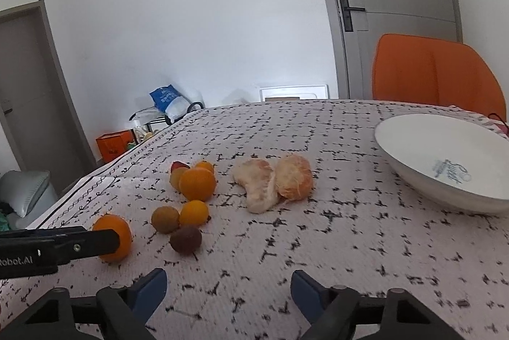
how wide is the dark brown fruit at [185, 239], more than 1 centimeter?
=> yes
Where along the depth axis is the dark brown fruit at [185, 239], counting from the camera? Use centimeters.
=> 21.1 centimeters or so.
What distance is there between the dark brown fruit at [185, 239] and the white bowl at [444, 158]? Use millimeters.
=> Roughly 305 millimeters.
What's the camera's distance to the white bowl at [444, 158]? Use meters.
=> The depth is 0.241 meters.
